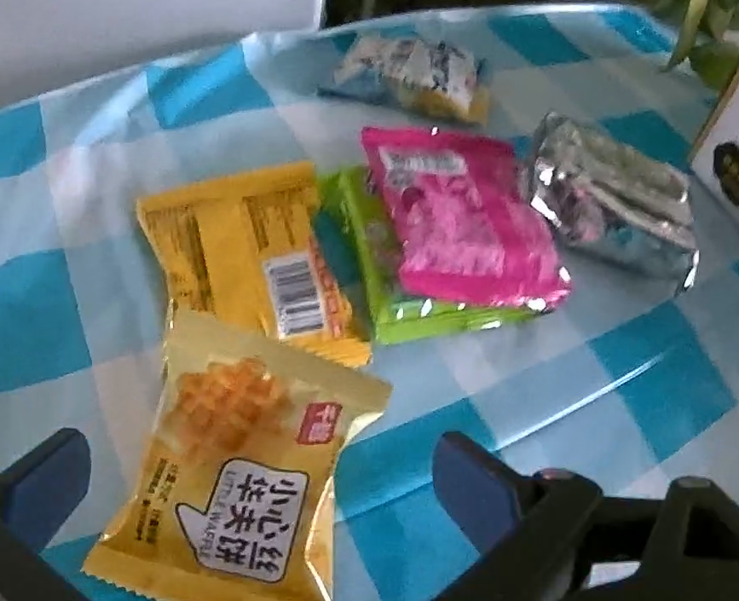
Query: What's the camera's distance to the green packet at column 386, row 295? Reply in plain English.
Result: The depth is 21.0cm.
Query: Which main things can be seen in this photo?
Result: Snack packets, checked tablecloth, gripper fingers, some leaves
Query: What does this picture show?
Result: Several colourful snack packets lie on a blue and white checked tablecloth, with dark gripper fingers at the bottom of the view.
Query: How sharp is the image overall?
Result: Somewhat soft and grainy
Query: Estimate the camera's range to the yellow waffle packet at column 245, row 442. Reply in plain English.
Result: Maybe 17.6cm.
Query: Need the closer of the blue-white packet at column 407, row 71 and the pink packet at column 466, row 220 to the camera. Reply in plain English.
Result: Going with the pink packet.
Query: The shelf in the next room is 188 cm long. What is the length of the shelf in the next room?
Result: 188 cm
